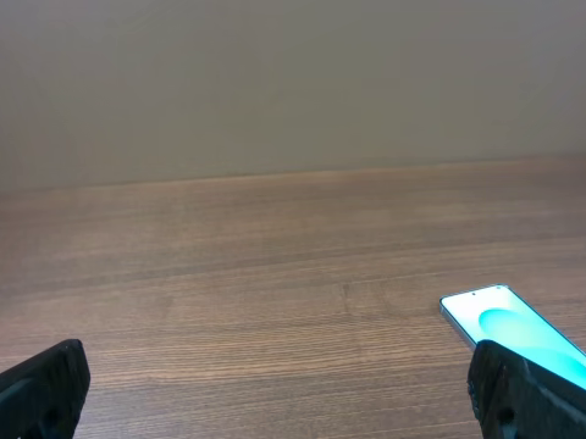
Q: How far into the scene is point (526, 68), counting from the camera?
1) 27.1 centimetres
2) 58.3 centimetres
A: 2
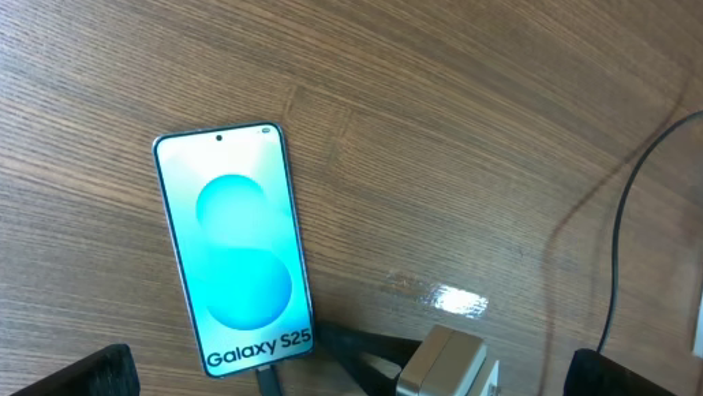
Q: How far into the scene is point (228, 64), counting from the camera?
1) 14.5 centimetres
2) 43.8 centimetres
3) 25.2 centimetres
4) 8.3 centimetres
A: 3
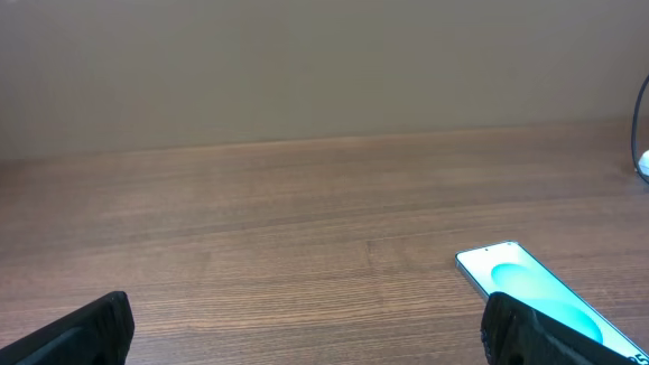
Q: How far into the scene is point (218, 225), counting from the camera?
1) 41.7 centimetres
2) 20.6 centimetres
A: 1
